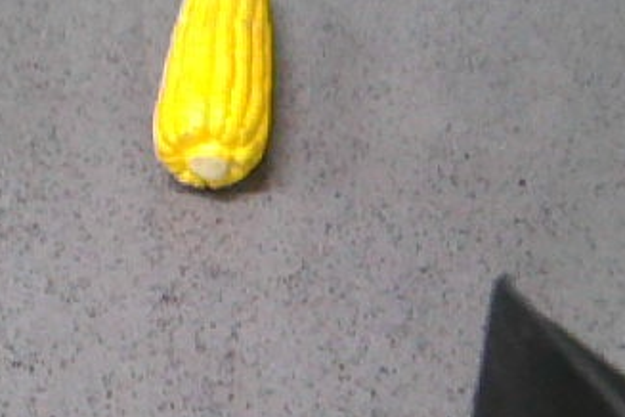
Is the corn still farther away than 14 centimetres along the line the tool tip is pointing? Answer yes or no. Yes
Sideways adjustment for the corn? Right: 0.6 centimetres
